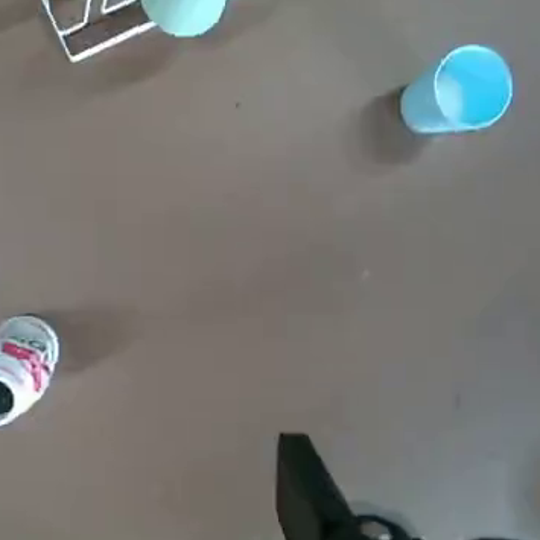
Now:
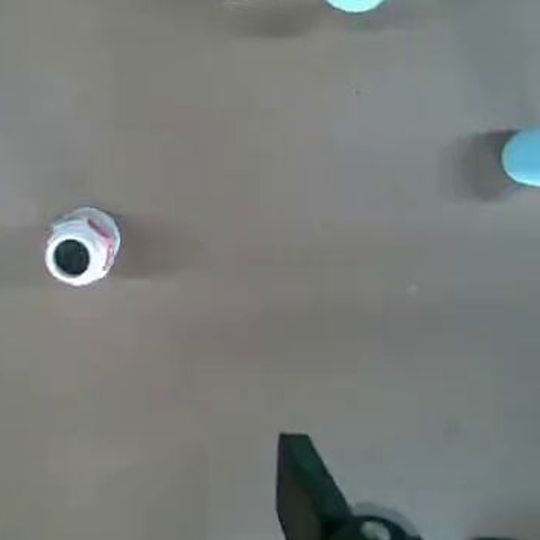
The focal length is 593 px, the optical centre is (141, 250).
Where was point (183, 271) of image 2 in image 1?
[132, 344]
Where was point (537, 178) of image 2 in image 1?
[440, 125]
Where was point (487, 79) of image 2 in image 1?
[356, 48]
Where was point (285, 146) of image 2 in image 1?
[186, 183]
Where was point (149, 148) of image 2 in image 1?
[52, 234]
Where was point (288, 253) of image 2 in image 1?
[229, 286]
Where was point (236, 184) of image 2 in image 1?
[152, 238]
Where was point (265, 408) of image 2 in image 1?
[266, 448]
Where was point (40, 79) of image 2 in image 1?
out of view
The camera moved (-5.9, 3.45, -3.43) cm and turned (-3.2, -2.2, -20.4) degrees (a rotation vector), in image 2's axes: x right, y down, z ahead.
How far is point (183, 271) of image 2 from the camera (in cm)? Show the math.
Same point in image 1: (132, 344)
Lens distortion: small
Corrected for the turn = (132, 344) rotated by (3.2, 2.2, 20.4) degrees = (128, 306)
Shift in x = 128 - 183 = -55 px
Pixels from centre = 128 - 141 = -13 px
Depth = (focal length * move right - pixels from centre * move ahead) / shift = (593 * (-5.9) - (-13) * (-3.43)) / (-55) = (-3498.7 - 44.59) / (-55) = -3543.29 / (-55) = 64.4 cm
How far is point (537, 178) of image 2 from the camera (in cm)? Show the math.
Same point in image 1: (440, 125)
Lens distortion: too large to triangulate
Depth: about 59.0 cm
